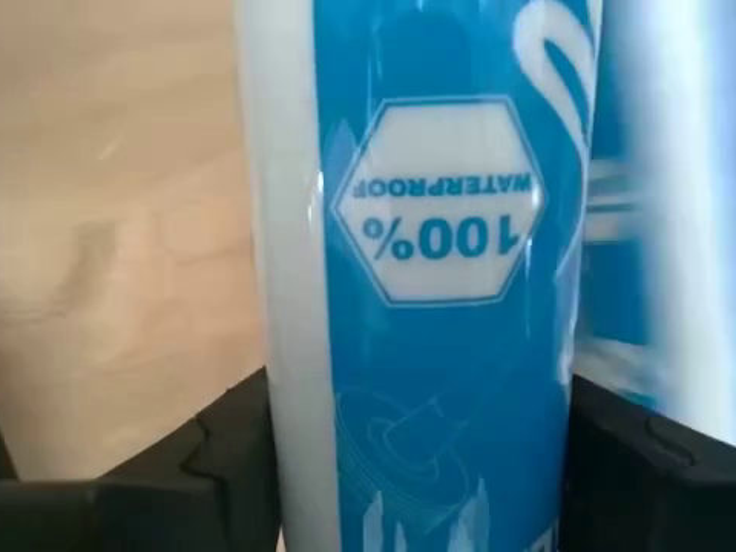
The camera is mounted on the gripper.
- Guess how far pixel (427, 137) is from the lens. Report lengths in cm. Number only.
= 5.7
- What's the camera's distance to pixel (235, 221), in cm? Number only.
= 16.7
- Compute the norm of the vector from pixel (17, 345) to pixel (427, 137). Report lengths in cm. Number only.
= 19.3
